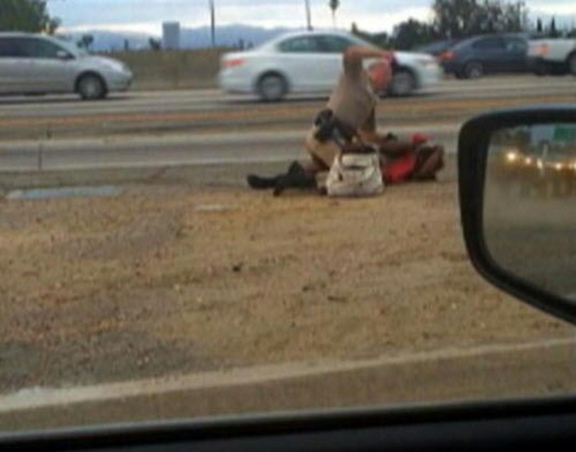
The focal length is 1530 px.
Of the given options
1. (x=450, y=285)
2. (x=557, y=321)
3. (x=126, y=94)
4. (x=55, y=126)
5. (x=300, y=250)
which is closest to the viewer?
(x=557, y=321)

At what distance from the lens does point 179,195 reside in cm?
1527

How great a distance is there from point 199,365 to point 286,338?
0.69 m

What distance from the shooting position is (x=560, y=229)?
3.56 m

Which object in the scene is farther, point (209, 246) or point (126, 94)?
point (126, 94)

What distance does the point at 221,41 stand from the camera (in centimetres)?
1480

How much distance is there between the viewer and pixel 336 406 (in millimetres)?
6047

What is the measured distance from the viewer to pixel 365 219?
40.4 feet

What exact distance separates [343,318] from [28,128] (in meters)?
18.0

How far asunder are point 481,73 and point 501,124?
39884mm

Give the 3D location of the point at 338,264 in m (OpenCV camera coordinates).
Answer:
(0.33, 0.25, 9.91)

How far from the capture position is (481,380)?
6.41 meters

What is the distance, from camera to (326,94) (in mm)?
31094

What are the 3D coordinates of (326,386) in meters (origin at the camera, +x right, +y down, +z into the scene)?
(0.16, 0.68, 6.45)

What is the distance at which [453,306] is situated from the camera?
8.26 m

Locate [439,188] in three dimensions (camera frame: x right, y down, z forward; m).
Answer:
(1.45, -0.35, 14.61)

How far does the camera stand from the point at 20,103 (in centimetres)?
3388

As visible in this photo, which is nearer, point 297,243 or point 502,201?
point 502,201

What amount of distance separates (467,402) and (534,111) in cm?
107

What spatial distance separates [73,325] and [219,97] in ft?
87.5

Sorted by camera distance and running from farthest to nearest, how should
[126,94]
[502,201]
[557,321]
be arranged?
[126,94], [557,321], [502,201]

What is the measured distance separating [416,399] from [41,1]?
115 feet
